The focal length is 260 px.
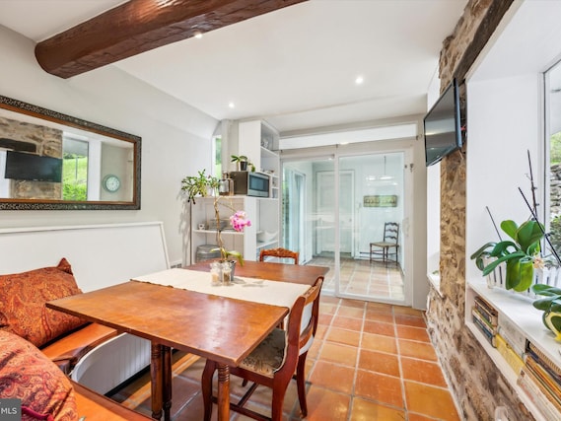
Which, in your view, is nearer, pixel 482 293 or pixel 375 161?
pixel 482 293

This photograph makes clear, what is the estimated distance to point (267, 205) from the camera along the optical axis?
13.8ft

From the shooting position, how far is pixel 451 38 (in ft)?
6.69

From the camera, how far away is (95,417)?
96cm

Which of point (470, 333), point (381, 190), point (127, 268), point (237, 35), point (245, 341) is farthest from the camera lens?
point (381, 190)

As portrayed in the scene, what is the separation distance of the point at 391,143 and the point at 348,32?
6.64ft

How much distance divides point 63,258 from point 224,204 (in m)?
1.80

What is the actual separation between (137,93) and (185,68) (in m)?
0.65

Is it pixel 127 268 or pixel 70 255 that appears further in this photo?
pixel 127 268

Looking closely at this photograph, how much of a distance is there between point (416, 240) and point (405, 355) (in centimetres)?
158

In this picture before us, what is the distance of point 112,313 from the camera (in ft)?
4.16

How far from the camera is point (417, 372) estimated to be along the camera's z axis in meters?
2.18

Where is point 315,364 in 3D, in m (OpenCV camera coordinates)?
(0.30, 1.32, 2.25)

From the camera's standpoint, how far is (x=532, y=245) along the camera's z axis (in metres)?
1.29

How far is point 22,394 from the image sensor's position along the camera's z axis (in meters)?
0.70

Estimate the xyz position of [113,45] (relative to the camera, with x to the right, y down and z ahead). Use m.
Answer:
(-1.13, -1.12, 1.71)

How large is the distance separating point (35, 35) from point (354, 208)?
12.7 ft

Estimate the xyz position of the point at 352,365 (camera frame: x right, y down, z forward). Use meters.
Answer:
(0.61, 1.32, 2.25)

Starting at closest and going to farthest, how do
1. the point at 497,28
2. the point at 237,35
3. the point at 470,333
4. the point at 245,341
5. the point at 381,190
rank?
1. the point at 245,341
2. the point at 497,28
3. the point at 470,333
4. the point at 237,35
5. the point at 381,190

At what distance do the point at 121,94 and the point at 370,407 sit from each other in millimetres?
3404

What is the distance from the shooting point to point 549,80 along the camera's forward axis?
153cm

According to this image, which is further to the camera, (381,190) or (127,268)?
(381,190)

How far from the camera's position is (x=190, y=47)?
211 cm
